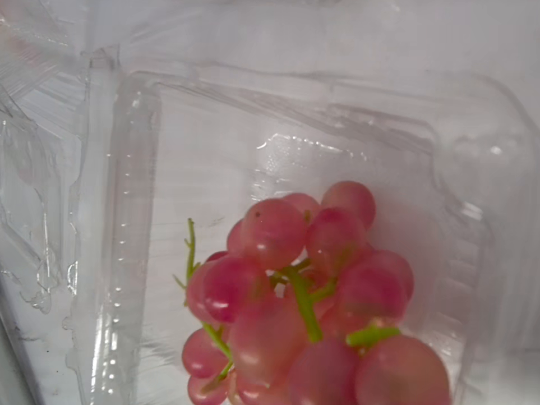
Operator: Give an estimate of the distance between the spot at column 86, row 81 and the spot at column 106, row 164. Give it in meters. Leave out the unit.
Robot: 0.057
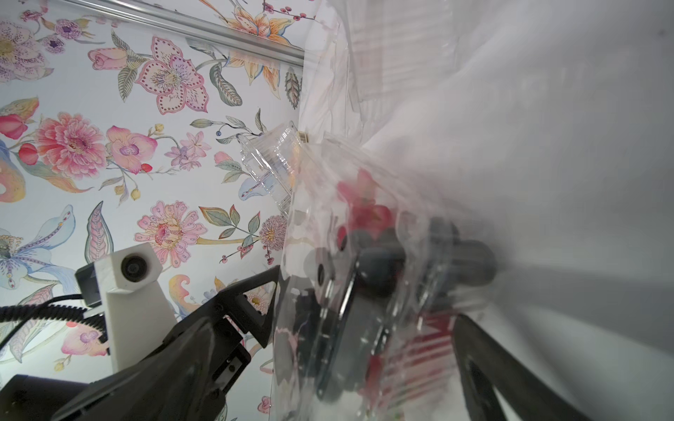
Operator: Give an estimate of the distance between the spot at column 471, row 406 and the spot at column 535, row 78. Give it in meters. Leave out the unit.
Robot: 0.118
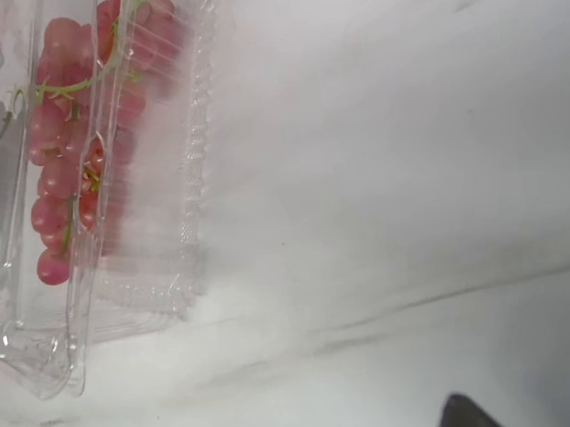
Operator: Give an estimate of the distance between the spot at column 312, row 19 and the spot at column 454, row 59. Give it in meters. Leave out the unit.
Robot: 0.053
